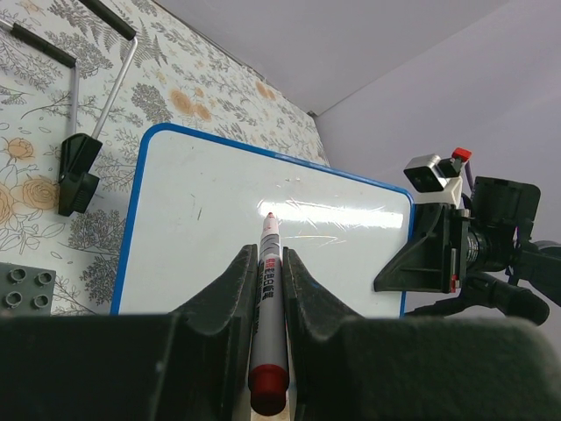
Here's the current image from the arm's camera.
Can you tell if the spot at (x=137, y=81) is closer to the camera than the spot at (x=484, y=17)? Answer in JSON.
Answer: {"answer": true}
30 in — is the spot at (x=161, y=112) closer than that to the camera? Answer in JSON.
Answer: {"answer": true}
If you measured from the camera, would the spot at (x=271, y=351) or the spot at (x=365, y=178) be closer? Answer in JSON.
Answer: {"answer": "spot at (x=271, y=351)"}
